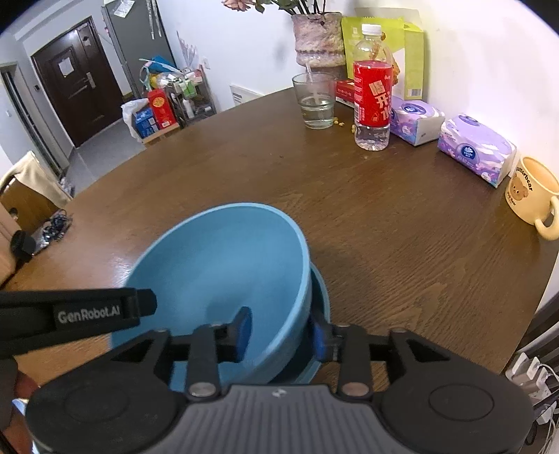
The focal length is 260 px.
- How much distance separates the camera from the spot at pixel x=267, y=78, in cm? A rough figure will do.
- It's about 93 cm away.
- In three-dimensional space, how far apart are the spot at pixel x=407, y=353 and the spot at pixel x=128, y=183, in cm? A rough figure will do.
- approx 59 cm
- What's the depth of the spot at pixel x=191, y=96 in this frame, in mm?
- The spot at pixel x=191, y=96 sits about 1572 mm away.
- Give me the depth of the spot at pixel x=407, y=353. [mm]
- Around 69 mm.
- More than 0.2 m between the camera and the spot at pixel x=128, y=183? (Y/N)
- Y
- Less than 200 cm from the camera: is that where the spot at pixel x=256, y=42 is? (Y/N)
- Y
